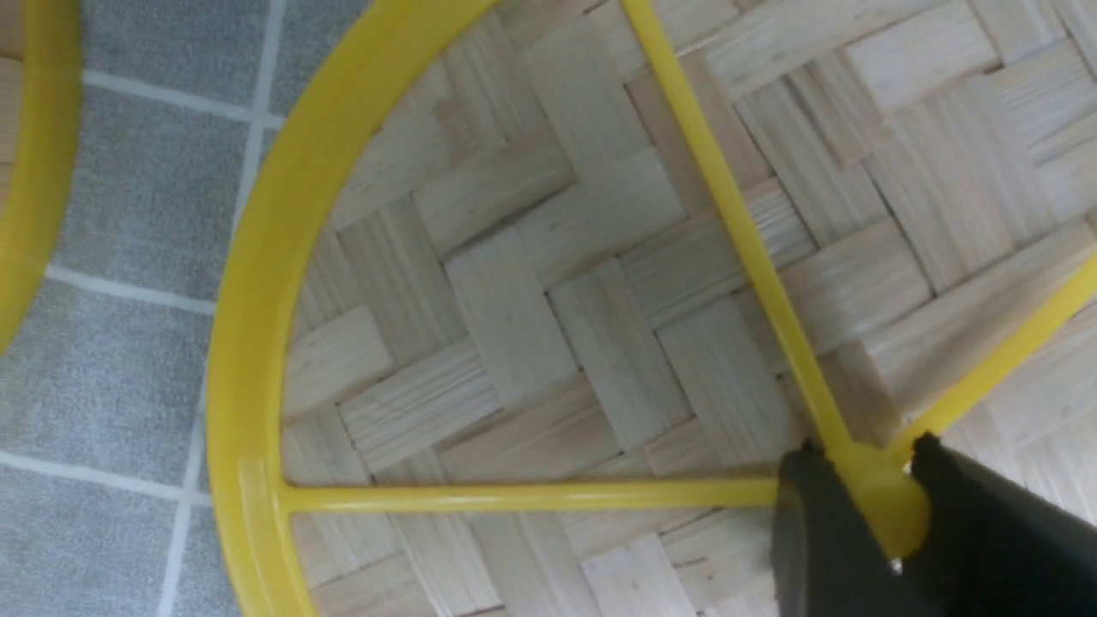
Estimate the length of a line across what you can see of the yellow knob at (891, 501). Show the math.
Physical size ≈ 1.6 cm
Edges: (858, 444), (919, 547)
Size in pixels = √((919 − 858)² + (547 − 444)²) = 120 px
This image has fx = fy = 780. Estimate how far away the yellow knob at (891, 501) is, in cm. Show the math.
Distance from the camera = focal length × physical size / size in pixels = 780 × 1.6 / 120 = 10.4 cm
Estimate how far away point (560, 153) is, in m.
0.14
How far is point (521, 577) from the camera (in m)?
0.14
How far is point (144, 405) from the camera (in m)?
0.17
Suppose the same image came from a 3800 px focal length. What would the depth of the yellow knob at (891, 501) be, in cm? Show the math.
Distance from the camera = focal length × physical size / size in pixels = 3800 × 1.6 / 120 = 50.7 cm
